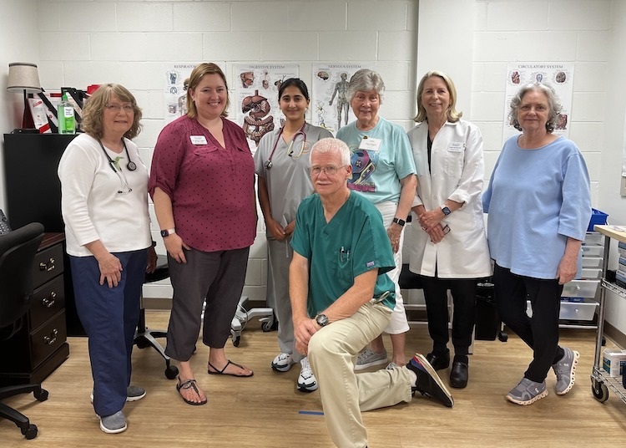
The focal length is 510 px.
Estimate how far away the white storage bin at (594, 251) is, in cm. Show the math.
Edge pixels: (581, 249), (603, 252)
Physical size ≈ 14.2 cm
Apparent size = √((603 − 581)² + (252 − 249)²) = 22 px
Depth = focal length × physical size / apparent size = 510 × 14.2 / 22 = 329.2 cm
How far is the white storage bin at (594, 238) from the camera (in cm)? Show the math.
Edge pixels: (583, 242), (603, 242)
Physical size ≈ 13.6 cm
Apparent size = 603 − 583 = 20 px
Depth = focal length × physical size / apparent size = 510 × 13.6 / 20 = 346.8 cm
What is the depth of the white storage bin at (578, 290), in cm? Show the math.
Edge pixels: (563, 287), (597, 289)
Physical size ≈ 22.7 cm
Apparent size = √((597 − 563)² + (289 − 287)²) = 34 px
Depth = focal length × physical size / apparent size = 510 × 22.7 / 34 = 340.5 cm
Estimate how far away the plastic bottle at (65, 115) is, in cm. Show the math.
Edge pixels: (64, 90), (67, 134)
Physical size ≈ 27.4 cm
Apparent size = √((67 − 64)² + (134 − 90)²) = 44 px
Depth = focal length × physical size / apparent size = 510 × 27.4 / 44 = 317.6 cm
